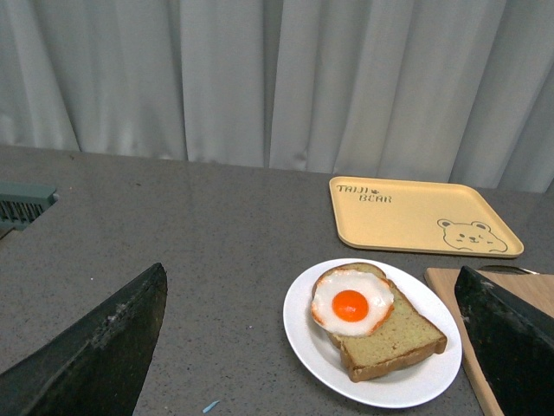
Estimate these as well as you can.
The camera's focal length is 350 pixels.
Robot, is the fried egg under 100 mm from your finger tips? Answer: No
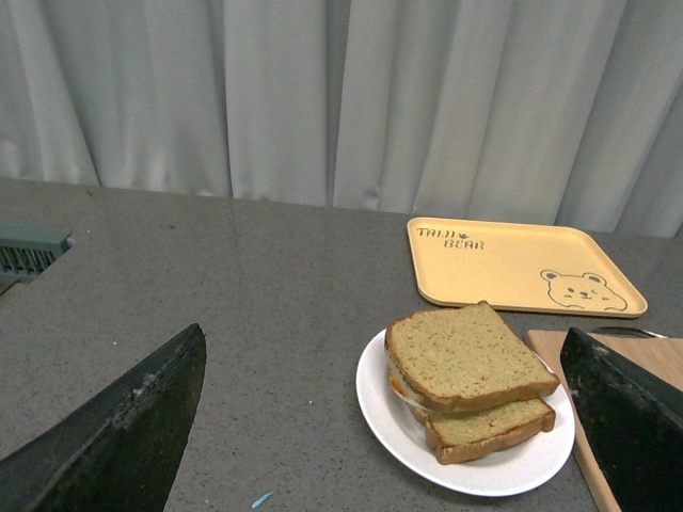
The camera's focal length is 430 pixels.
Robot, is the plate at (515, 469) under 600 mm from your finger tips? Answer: Yes
